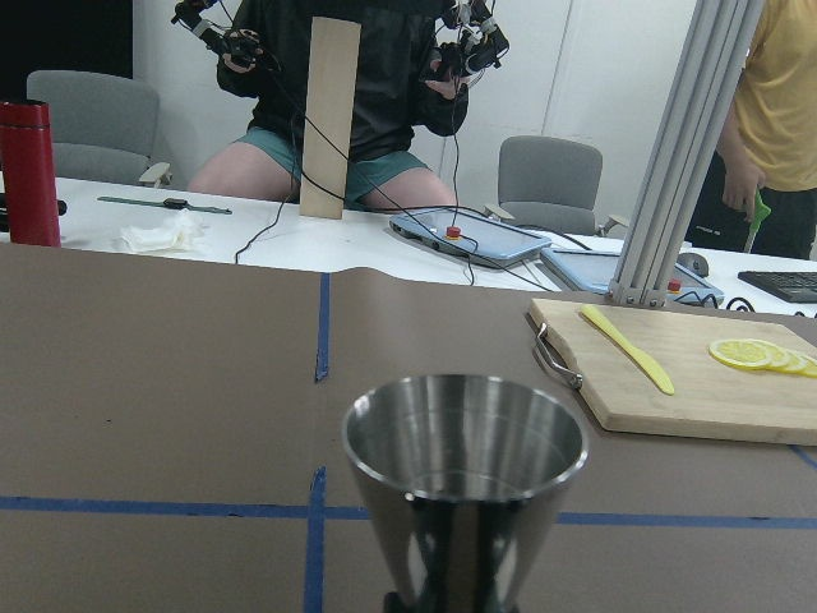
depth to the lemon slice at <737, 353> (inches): 24
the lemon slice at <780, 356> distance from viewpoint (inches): 24
